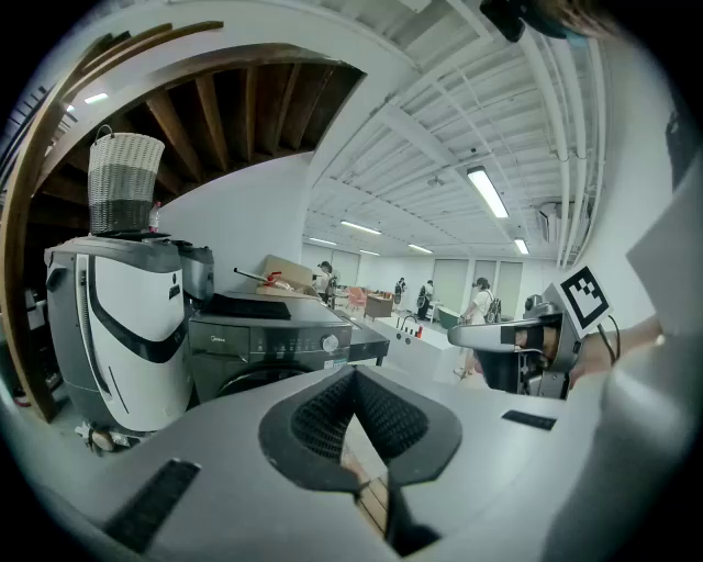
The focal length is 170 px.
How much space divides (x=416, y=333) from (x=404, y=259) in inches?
162.71

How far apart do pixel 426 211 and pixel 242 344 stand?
383.9 centimetres

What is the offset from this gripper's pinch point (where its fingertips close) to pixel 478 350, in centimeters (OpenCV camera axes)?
(13.5, 2.2, 4.4)

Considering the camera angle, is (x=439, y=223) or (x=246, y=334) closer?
(x=246, y=334)

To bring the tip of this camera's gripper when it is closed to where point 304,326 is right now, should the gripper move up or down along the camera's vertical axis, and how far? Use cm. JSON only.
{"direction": "down", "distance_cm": 9.8}

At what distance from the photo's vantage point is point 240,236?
1559 millimetres

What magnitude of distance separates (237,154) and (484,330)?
217.0cm

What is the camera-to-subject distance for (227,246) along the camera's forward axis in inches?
59.26

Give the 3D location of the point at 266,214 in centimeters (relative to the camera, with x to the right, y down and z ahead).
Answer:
(-96.5, -79.3, 168.3)

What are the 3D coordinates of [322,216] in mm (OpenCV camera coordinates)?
(-812, -1882, 4390)

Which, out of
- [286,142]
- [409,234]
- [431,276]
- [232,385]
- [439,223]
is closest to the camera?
[232,385]

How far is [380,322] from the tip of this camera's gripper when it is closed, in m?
3.152

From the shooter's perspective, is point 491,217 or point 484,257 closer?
point 491,217

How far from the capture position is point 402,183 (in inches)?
94.77

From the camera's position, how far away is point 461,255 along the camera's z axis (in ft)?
17.033

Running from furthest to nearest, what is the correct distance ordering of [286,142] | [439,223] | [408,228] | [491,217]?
[408,228] → [439,223] → [491,217] → [286,142]

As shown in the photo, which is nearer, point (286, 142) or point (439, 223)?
point (286, 142)

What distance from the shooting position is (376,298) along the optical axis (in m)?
4.901

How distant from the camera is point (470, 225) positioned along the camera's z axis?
10.710 feet

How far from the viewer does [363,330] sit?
1.546 m

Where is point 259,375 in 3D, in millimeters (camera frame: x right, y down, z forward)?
(-325, 325, 501)

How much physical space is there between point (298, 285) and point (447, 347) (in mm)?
2159

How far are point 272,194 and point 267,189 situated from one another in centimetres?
8.9

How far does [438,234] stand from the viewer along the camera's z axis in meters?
4.282

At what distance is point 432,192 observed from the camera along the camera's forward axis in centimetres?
245.3

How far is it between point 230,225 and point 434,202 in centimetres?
327.0

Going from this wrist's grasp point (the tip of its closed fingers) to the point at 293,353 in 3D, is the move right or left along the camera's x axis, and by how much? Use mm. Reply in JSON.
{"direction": "left", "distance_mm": 215}
